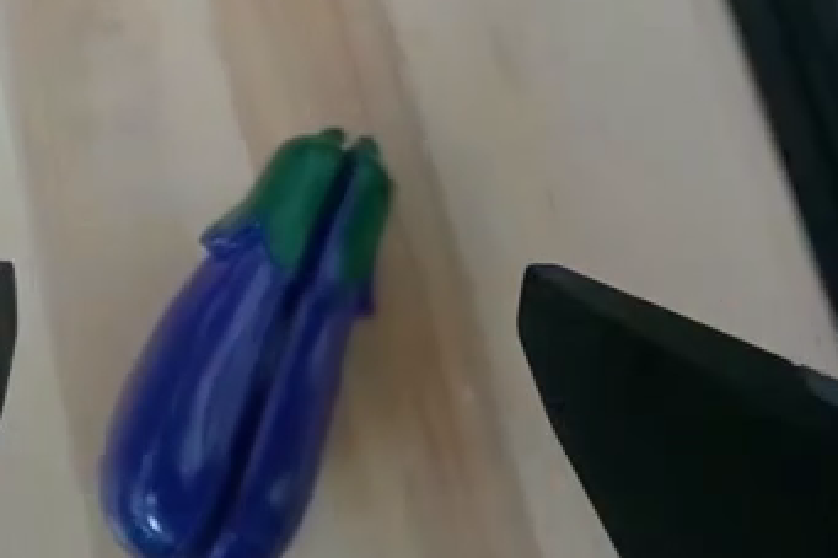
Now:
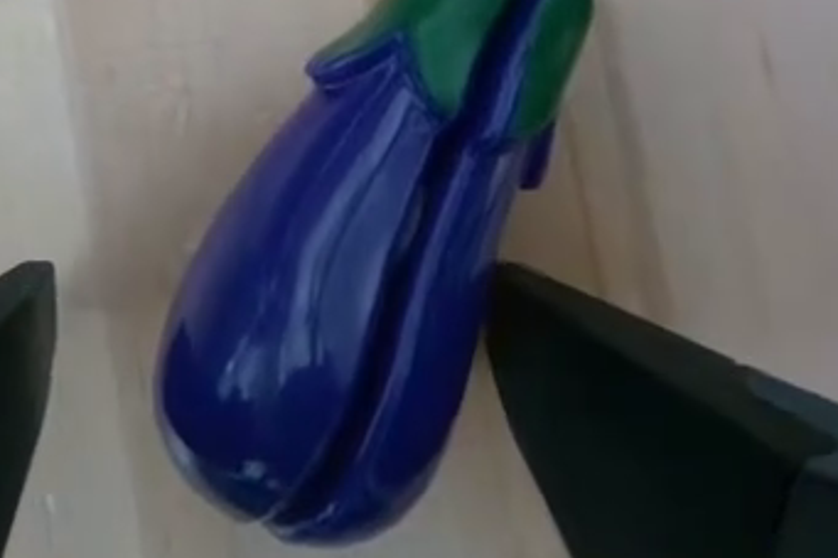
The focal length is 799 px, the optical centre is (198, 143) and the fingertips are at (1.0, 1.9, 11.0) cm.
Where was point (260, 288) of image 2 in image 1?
[171, 398]
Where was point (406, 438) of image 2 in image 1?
[276, 504]
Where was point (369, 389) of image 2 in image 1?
[248, 468]
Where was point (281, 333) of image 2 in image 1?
[184, 430]
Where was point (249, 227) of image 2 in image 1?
[164, 354]
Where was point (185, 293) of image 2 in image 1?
[121, 404]
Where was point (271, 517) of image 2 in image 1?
out of view
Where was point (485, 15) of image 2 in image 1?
[315, 202]
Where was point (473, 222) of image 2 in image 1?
[312, 347]
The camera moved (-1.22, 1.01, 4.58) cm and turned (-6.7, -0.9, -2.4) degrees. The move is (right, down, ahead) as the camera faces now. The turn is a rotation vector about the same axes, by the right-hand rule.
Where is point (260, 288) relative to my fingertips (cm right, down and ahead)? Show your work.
Match in image 1: (171, 398)
Lens distortion: small
With the camera's turn undone = (171, 398) rotated by (6.7, 0.9, 2.4) degrees = (176, 297)
Disparity in x = 176 - 260 = -84 px
Pixels from centre = 176 - 198 = -22 px
Depth = (focal length · move right - pixels from centre · move ahead) / disparity = (799 · (-1.22) - (-22) · 4.58) / (-84) = (-974.78 - (-100.76)) / (-84) = -874.02 / (-84) = 10.4 cm
Right of the camera = (x - centre x) · depth / focal length = (260 - 198) · 10.4 / 799 = 0.8 cm
Down from the camera = (y - centre y) · depth / focal length = (288 - 143) · 10.4 / 799 = 1.9 cm
Offset = (right, down, depth) - fingertips = (0.8, 1.9, 10.4) - (1.0, 1.9, 11.0) = (-0.2, 0.0, -0.6) cm
Between the fingers? yes
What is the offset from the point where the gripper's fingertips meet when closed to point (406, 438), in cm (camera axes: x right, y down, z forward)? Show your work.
Match in image 1: (276, 504)
Lens distortion: small
With the camera's turn undone = (276, 504) rotated by (6.7, 0.9, 2.4) degrees = (272, 400)
Disparity in x = 272 - 406 = -134 px
Pixels from centre = 272 - 198 = 74 px
Depth = (focal length · move right - pixels from centre · move ahead) / disparity = (799 · (-1.22) - 74 · 4.58) / (-134) = (-974.78 - 338.92) / (-134) = -1313.7 / (-134) = 9.8 cm
Right of the camera = (x - centre x) · depth / focal length = (406 - 198) · 9.8 / 799 = 2.6 cm
Down from the camera = (y - centre y) · depth / focal length = (438 - 143) · 9.8 / 799 = 3.6 cm
Offset = (right, down, depth) - fingertips = (2.6, 3.6, 9.8) - (1.0, 1.9, 11.0) = (1.6, 1.7, -1.2) cm
Between the fingers? maybe
